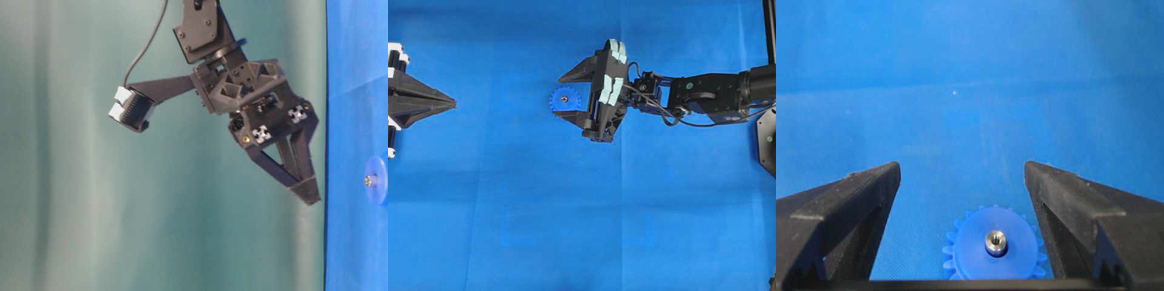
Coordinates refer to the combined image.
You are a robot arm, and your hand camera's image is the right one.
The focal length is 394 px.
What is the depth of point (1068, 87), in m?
0.345
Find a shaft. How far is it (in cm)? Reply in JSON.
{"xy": [996, 241], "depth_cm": 22.2}
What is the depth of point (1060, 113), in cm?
33.0
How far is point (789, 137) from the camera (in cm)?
31.0
